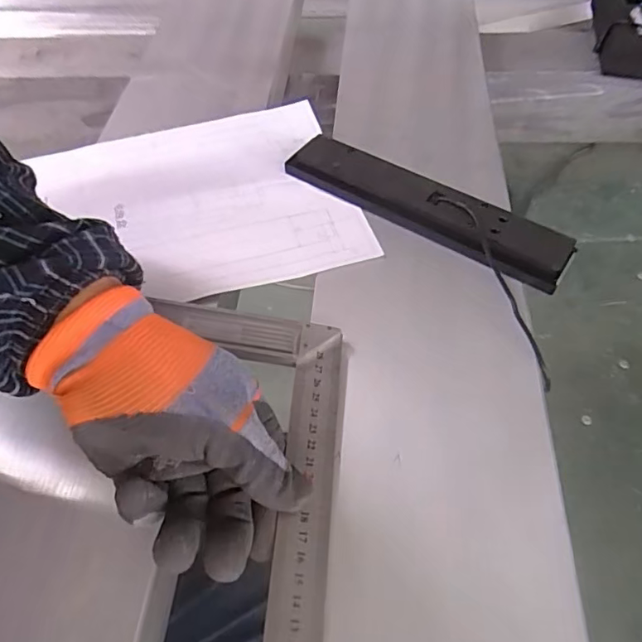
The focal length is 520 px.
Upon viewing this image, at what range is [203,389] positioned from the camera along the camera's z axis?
0.239 meters

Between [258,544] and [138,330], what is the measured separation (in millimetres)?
126

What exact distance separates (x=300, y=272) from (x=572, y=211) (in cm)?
103.8

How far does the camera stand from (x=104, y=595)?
0.276m

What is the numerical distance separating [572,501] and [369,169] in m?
0.703

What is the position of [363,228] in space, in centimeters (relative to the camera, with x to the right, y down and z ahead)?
(3.3, -7.2, 40.5)

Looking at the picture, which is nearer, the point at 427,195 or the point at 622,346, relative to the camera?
the point at 427,195

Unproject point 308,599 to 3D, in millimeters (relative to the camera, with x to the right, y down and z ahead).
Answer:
(-6, 137, 257)

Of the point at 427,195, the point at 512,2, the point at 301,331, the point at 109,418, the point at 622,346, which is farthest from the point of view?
the point at 512,2

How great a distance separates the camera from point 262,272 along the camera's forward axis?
38.2cm

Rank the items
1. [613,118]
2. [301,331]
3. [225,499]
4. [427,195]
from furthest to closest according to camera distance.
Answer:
1. [613,118]
2. [427,195]
3. [301,331]
4. [225,499]

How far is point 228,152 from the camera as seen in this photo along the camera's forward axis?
0.465 metres

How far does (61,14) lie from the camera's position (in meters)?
1.735

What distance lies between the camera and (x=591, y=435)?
912mm

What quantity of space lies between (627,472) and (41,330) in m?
0.930

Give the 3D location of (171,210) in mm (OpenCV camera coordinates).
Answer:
(-122, -89, 420)

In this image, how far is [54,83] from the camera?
64.4cm

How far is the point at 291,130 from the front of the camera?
18.66 inches

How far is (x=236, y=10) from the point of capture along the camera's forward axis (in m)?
1.000

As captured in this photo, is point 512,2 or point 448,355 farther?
point 512,2

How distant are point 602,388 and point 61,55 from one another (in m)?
1.013

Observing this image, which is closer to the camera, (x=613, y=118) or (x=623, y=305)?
(x=613, y=118)

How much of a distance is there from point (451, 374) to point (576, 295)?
2.842 ft
